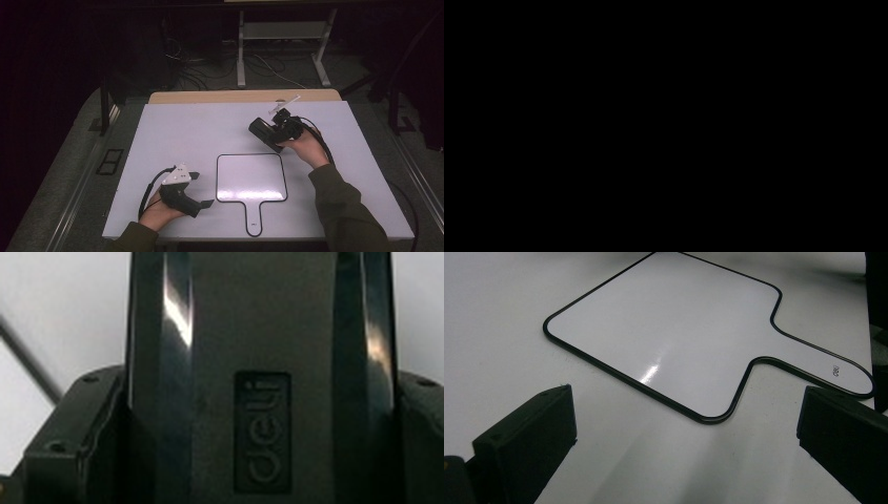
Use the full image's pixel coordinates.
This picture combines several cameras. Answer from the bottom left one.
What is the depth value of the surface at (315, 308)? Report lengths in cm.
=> 8 centimeters.
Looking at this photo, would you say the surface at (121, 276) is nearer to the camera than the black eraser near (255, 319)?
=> No.
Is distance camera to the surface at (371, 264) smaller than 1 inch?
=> No.
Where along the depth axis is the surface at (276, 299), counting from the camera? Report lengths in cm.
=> 8 centimeters.
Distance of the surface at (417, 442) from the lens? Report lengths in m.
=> 0.08 meters.
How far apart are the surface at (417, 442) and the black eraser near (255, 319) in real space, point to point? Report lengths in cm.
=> 3 centimeters.
